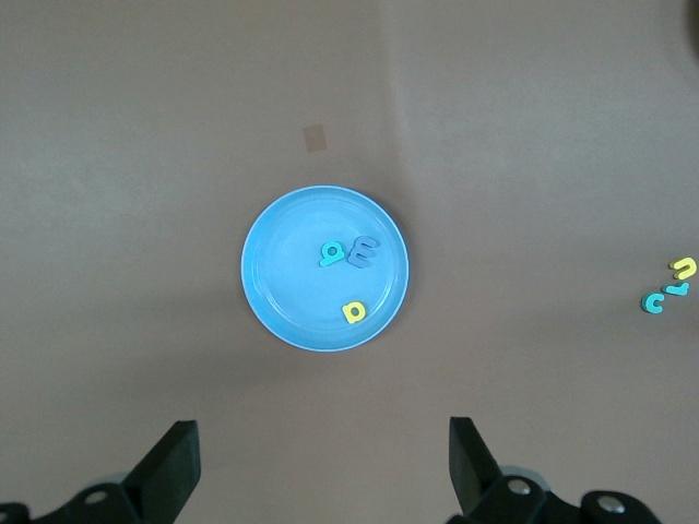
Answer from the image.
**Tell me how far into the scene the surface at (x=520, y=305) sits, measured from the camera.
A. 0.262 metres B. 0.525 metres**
B. 0.525 metres

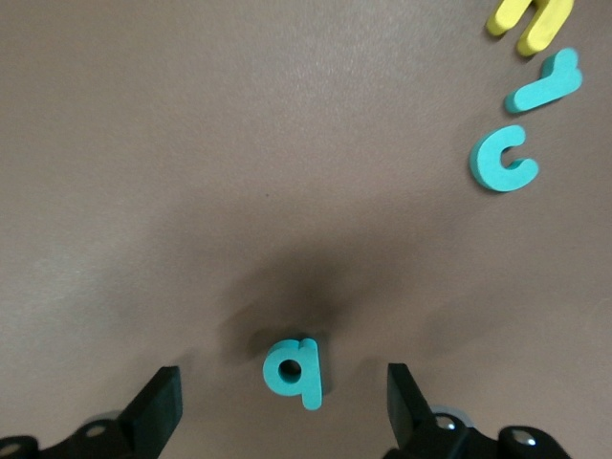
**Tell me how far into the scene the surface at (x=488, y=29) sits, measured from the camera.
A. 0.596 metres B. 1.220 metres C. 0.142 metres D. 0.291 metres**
C. 0.142 metres

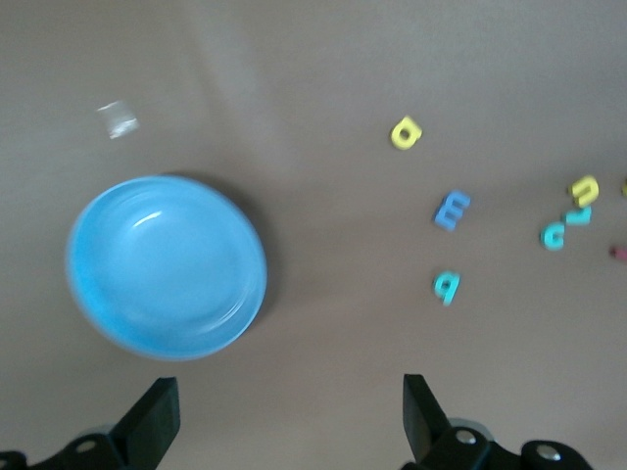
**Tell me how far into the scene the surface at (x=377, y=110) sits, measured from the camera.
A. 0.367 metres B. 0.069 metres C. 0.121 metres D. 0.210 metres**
A. 0.367 metres

